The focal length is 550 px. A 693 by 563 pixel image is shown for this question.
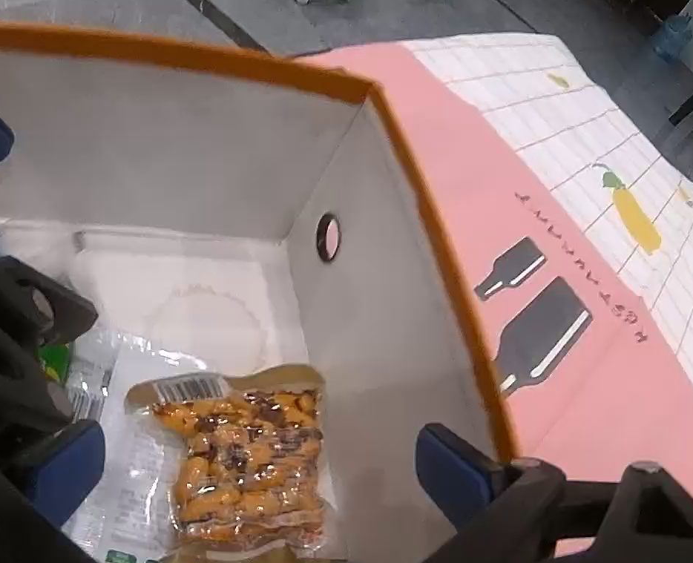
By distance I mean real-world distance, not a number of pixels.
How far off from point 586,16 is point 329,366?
11.878 feet

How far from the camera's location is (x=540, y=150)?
522 millimetres

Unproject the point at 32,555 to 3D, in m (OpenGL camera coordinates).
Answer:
(-0.038, -0.034, -0.055)

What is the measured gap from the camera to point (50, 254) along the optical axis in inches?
9.24

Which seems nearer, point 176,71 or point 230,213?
point 176,71

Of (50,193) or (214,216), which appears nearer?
(50,193)

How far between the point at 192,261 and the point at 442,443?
0.187 metres

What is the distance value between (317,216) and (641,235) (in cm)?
42.6

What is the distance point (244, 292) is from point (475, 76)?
1.342ft

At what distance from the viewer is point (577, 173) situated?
1.762ft

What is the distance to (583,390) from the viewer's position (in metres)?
0.355

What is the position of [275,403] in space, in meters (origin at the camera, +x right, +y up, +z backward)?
(-0.029, -0.051, -0.227)

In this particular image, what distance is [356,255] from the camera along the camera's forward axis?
0.236 meters

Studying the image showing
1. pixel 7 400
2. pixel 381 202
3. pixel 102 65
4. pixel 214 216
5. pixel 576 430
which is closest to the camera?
pixel 7 400

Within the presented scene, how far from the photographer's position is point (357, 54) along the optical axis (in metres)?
0.476

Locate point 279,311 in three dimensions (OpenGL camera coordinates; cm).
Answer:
(-3.3, -1.5, -27.5)

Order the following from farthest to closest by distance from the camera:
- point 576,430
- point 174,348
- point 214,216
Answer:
point 576,430 → point 214,216 → point 174,348

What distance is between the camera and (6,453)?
2.83 inches

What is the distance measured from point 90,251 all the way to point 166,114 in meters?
0.082

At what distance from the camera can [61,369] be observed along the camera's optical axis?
19.4 cm

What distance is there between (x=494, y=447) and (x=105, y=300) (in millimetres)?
179

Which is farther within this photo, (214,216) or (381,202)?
(214,216)

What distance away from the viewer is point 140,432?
202 mm
